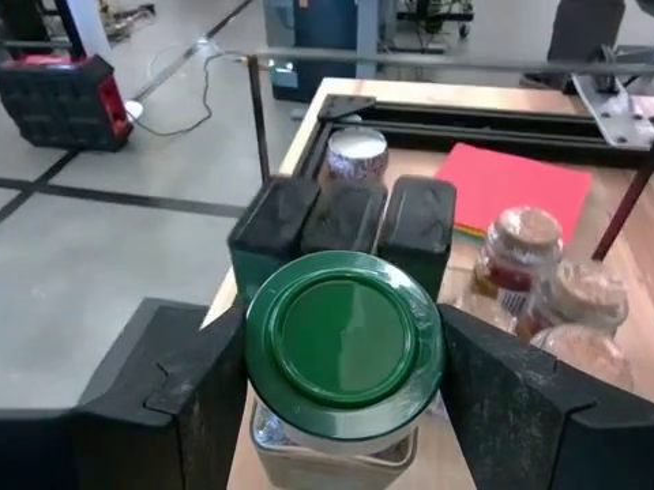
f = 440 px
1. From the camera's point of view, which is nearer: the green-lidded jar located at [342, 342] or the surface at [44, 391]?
green-lidded jar located at [342, 342]
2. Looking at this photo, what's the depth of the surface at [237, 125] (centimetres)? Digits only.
224.3
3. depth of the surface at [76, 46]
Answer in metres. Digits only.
2.162
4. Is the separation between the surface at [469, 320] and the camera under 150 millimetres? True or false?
true
